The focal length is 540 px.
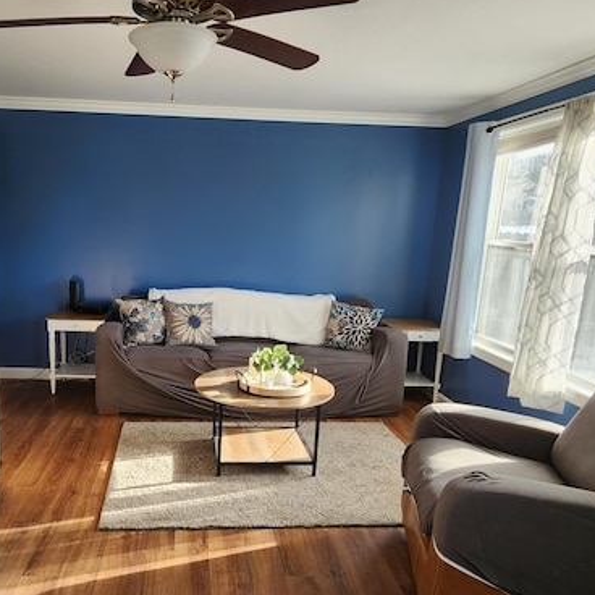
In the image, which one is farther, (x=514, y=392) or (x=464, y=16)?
(x=514, y=392)

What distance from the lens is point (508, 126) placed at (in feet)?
12.6

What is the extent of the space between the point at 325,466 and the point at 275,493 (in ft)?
1.52

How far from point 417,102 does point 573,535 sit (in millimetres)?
3300

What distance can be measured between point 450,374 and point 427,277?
3.04ft

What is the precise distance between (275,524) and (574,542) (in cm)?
125

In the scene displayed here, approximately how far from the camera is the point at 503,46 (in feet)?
9.62

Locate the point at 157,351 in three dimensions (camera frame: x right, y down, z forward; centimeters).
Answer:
(-99, 38, 371)

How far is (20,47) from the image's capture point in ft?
9.33

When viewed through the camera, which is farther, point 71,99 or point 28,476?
point 71,99

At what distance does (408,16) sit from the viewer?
2483 mm

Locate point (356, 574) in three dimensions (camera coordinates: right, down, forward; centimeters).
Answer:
(23, 113, 219)

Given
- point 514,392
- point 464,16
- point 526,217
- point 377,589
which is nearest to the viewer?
point 377,589

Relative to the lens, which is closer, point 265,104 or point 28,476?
point 28,476

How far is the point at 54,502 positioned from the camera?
2.49 metres

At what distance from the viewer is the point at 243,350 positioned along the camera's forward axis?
155 inches

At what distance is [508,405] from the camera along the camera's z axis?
3696mm

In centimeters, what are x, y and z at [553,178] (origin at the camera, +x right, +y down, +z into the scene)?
(135, -62, 321)

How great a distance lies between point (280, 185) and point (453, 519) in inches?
132

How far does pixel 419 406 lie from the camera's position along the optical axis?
441 cm

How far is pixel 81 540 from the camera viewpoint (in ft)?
7.23

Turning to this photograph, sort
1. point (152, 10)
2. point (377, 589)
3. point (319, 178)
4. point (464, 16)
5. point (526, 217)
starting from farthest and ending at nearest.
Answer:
point (319, 178) > point (526, 217) > point (464, 16) > point (377, 589) > point (152, 10)

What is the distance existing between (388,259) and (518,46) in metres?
2.15
